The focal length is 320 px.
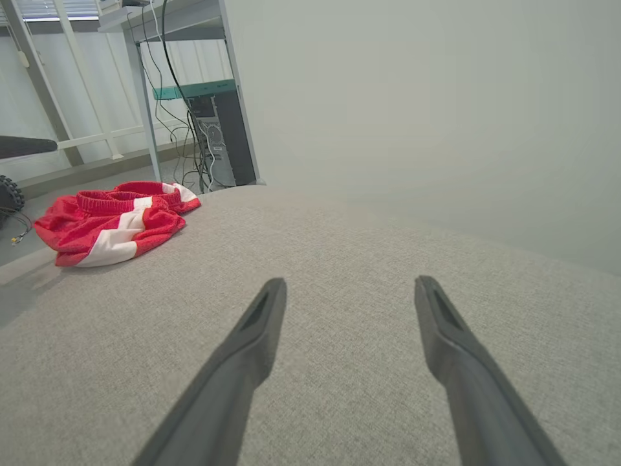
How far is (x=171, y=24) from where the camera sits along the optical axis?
1043mm

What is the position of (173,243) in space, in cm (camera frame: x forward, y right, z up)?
(37.2, -15.0, -1.2)

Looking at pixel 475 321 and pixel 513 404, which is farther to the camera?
pixel 475 321

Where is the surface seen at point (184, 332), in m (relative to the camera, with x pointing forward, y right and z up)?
(0.232, -0.086, -0.069)

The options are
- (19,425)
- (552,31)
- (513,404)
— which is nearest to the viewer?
(513,404)

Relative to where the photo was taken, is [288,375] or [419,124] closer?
[288,375]

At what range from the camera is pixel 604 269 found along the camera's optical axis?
45.3 centimetres

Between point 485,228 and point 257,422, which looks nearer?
point 257,422

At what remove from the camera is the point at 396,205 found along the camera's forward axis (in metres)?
0.689

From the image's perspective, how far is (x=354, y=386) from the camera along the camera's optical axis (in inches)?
6.77

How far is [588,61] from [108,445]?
2.037 ft

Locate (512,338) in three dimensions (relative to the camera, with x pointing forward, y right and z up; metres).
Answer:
(0.186, 0.125, -0.066)

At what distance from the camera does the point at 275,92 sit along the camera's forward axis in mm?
808

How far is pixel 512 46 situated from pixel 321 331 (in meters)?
0.502

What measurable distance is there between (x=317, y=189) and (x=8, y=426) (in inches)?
28.13

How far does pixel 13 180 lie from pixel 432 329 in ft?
7.963

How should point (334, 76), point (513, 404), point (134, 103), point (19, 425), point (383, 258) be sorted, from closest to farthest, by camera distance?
point (513, 404)
point (19, 425)
point (383, 258)
point (334, 76)
point (134, 103)

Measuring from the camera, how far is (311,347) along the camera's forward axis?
201 mm

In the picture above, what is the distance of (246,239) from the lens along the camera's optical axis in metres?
0.354

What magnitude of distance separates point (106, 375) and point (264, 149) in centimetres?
78.7

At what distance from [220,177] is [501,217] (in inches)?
46.62

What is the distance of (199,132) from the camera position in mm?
1370

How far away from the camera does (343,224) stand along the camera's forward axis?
0.374m
